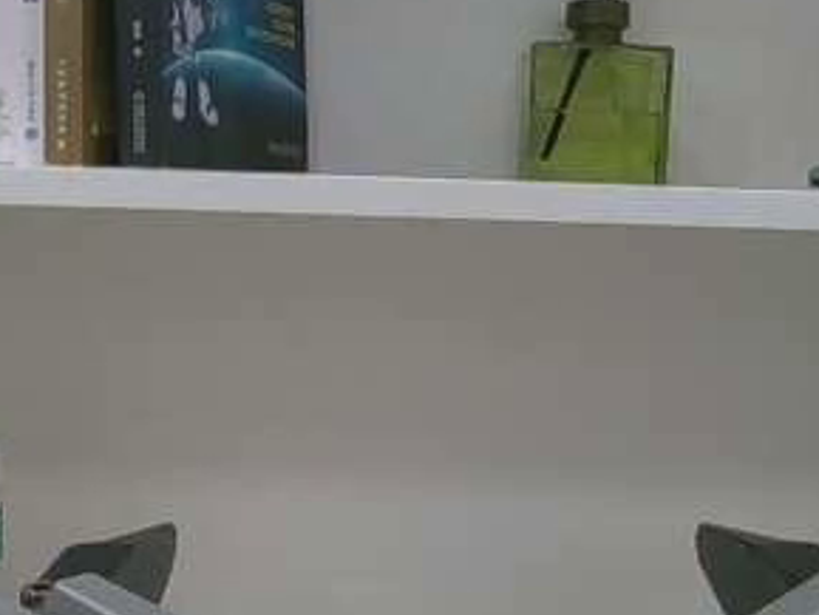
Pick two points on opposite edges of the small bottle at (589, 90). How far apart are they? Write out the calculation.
True size ≈ 9.0 cm
Edges: (529, 86), (670, 96)
Size in pixels = √((670 − 529)² + (96 − 86)²) = 141 px
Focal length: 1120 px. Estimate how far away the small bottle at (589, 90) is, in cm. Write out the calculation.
Depth = focal length × true size ÷ size in pixels = 1120 × 9.0 ÷ 141 = 71.5 cm
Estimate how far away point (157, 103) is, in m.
0.551
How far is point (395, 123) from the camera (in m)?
0.740
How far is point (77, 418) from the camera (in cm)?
75.6
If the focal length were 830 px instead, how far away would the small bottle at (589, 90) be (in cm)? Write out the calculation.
Depth = focal length × true size ÷ size in pixels = 830 × 9.0 ÷ 141 = 53.0 cm
